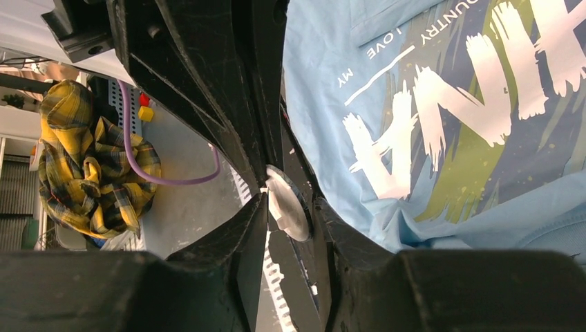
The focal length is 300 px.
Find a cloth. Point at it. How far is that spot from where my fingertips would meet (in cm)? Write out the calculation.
Where the fingertips would meet: at (288, 200), depth ≈ 14.9 cm
Cloth: at (96, 195), depth ≈ 60.2 cm
Forward = object depth - fingertip depth = 60.2 - 14.9 = 45.3 cm
Right of the fingertips ≈ -40.0 cm
Down from the fingertips ≈ 4.1 cm
Straight-line distance = √(forward² + right² + down²) = √(45.3² + (-40.0)² + 4.1²) = 60.6 cm
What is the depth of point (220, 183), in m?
0.51
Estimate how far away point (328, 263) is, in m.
0.08
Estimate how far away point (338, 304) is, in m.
0.06
